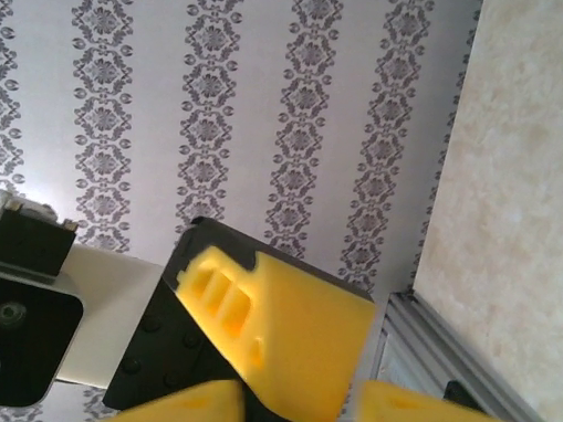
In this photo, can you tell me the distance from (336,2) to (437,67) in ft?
0.59

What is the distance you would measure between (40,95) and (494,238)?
23.33 inches

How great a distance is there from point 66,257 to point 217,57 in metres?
0.49

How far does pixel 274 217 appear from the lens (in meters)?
0.68

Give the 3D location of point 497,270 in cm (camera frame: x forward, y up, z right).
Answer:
(49.6, -6.9, 25.3)

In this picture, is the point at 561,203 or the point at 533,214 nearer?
the point at 561,203

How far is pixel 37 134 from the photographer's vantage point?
22.93 inches

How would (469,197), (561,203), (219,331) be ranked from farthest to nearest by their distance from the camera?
(469,197) → (561,203) → (219,331)

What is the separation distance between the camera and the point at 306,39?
610 millimetres

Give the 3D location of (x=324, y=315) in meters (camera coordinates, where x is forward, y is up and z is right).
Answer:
(0.095, -0.023, 0.010)

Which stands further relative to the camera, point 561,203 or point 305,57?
point 305,57

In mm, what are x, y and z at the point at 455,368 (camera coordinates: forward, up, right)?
(556, -209, 230)

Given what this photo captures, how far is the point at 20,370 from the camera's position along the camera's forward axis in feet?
0.44

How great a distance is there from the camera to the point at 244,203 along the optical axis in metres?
0.66

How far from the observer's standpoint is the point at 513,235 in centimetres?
47.6

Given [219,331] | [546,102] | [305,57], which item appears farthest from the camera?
[305,57]

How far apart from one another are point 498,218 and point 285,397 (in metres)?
0.49

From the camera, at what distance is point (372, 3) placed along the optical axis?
612mm

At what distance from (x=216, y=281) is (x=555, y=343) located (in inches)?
16.52

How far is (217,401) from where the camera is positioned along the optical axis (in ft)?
0.25

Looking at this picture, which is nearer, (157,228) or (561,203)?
(561,203)

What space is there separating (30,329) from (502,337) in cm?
48.6

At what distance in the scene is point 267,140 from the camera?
641 mm
